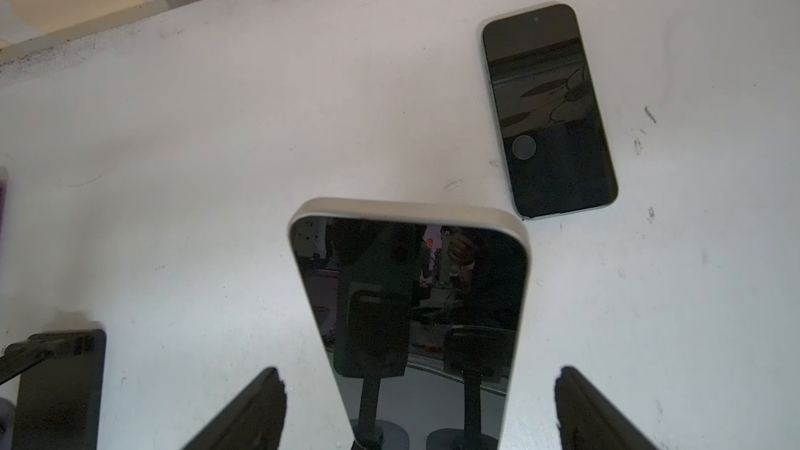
Hey, how wide's the dark phone at pixel (550, 109)?
=> About 74 millimetres
Give me the range from the camera to the dark phone at pixel (550, 109).
=> About 251 millimetres
Longest side of the dark phone at pixel (550, 109) — how long?
=> About 152 millimetres
